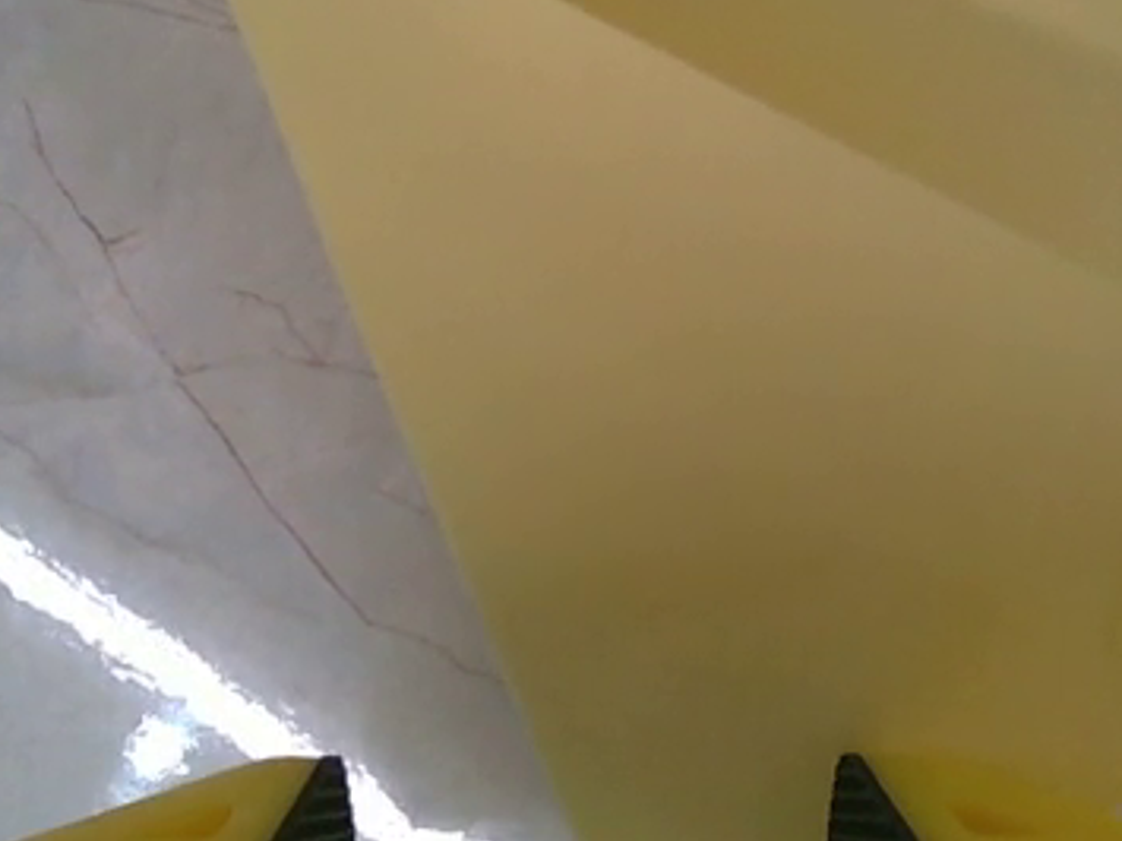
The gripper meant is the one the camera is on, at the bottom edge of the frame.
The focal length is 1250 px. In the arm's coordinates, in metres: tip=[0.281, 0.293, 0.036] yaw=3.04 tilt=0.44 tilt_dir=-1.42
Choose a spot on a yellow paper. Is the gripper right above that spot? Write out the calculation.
Yellow paper: at (807, 466)
Spot straight below the gripper: (619, 712)
Gap right in the image ≈ 0.017 m
Gap up in the image ≈ 0.024 m
Image right, in the arm's axes = (cos(yaw), sin(yaw)) = (cos(3.04), sin(3.04)) = (-0.995, 0.101)
Image up, in the arm's axes = (-sin(yaw), cos(yaw)) = (-0.101, -0.995)
Move = gap right * image right + gap up * image up = 0.017 * (-0.995, 0.101) + 0.024 * (-0.101, -0.995) = (-0.019, -0.022) m
New position = tip + move = (0.281, 0.293) + (-0.019, -0.022) = (0.262, 0.271) m
Distance to move = sqrt((-0.019)^2 + (-0.022)^2) = 0.029 m
Lined up (within 0.02 m)? 0.029 >= 0.02, so no
